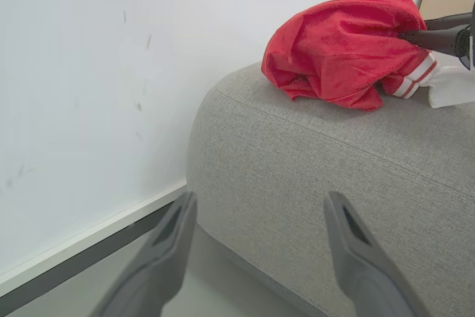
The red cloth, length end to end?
170 mm
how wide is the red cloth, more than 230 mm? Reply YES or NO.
NO
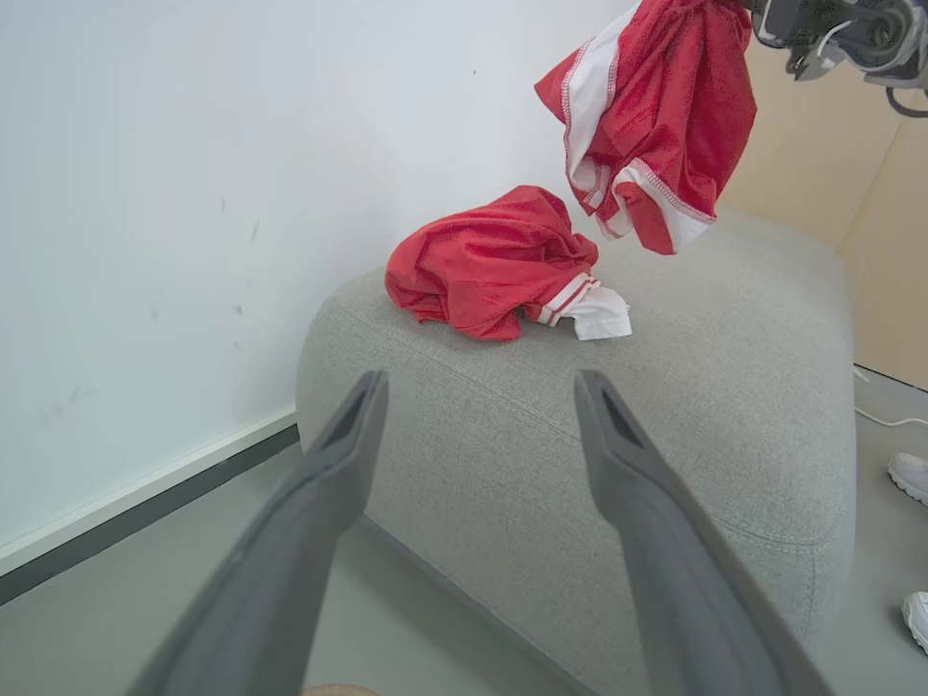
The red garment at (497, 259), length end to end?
183 mm
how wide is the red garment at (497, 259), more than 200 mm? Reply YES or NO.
NO
